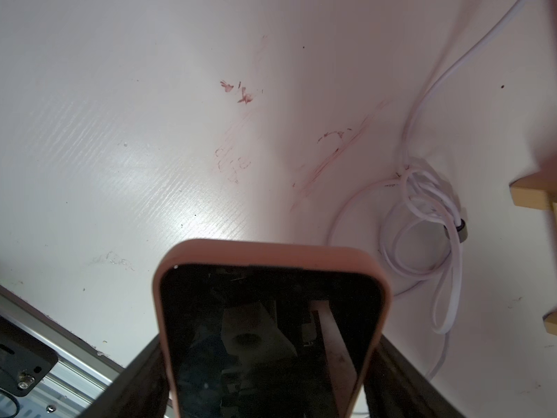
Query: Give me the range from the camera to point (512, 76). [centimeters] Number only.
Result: 18
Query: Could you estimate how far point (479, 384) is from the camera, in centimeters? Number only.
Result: 29
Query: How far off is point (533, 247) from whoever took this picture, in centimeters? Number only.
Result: 23
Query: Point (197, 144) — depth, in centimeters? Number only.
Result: 18
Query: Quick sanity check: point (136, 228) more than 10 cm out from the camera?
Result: yes
